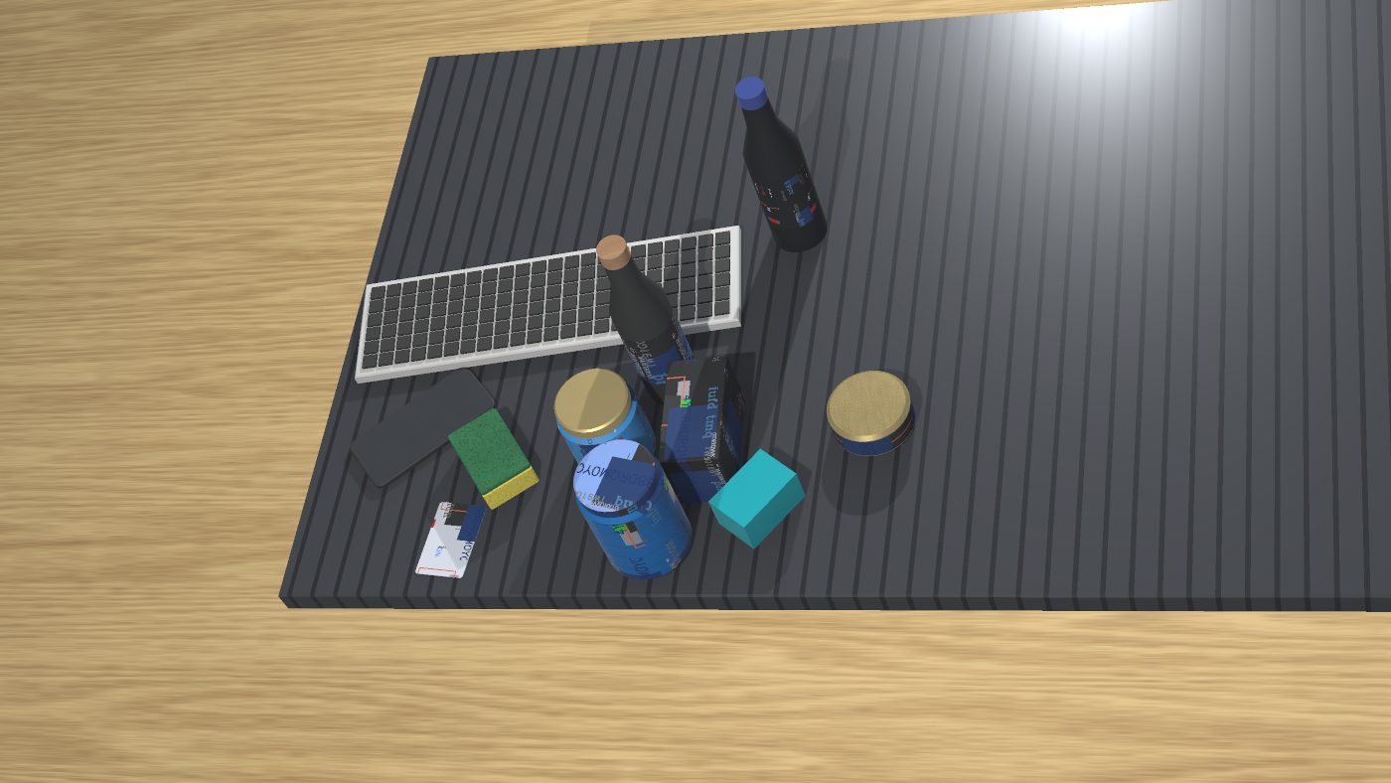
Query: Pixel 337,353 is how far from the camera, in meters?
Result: 3.52
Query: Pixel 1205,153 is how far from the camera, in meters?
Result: 2.31
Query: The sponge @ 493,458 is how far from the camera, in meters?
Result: 2.28
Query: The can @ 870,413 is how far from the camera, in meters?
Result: 2.19
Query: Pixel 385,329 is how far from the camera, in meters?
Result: 2.45
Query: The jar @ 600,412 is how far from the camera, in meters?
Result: 2.20
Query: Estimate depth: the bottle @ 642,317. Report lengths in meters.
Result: 2.19
